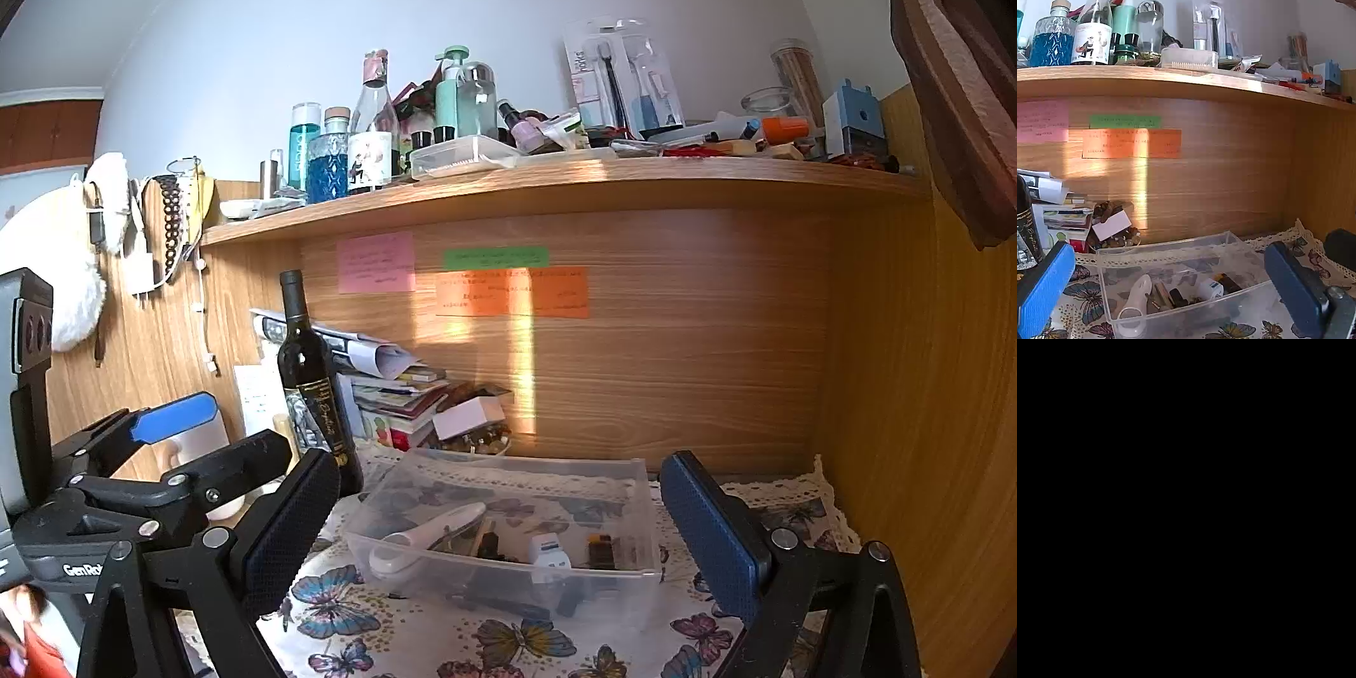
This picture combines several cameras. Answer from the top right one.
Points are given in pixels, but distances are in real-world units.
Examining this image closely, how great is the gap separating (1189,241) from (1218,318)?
154mm

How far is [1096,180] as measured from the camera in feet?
1.493

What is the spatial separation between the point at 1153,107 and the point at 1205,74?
0.221m

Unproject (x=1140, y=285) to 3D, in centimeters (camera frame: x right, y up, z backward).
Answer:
(-7.2, -18.6, -32.9)

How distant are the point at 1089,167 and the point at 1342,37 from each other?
687 mm

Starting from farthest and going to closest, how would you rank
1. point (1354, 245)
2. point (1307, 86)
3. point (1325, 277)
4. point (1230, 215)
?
point (1230, 215) > point (1325, 277) > point (1307, 86) > point (1354, 245)

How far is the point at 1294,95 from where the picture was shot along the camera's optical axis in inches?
11.78

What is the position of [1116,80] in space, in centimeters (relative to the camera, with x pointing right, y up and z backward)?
(-8.0, 10.4, -24.3)

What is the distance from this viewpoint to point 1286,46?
1.739 feet

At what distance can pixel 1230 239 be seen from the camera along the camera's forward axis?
1.398 feet

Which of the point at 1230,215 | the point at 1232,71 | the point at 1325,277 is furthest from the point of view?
the point at 1230,215

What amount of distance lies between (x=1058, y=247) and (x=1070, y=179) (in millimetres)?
391

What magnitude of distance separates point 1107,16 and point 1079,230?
0.346 m

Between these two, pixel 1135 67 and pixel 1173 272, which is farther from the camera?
pixel 1173 272

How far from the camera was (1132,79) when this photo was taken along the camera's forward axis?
23.9cm

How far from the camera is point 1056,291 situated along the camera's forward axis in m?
0.076

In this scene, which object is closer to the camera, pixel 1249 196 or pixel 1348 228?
pixel 1348 228

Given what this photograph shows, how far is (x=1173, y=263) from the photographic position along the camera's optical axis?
43.3 centimetres

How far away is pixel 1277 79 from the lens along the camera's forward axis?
0.312 metres

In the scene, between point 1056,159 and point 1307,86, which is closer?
point 1307,86

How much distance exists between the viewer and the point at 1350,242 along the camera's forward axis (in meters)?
0.098

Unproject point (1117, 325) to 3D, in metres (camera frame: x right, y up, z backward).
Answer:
(-0.074, -0.175, -0.206)

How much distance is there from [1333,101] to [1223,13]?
29.1cm
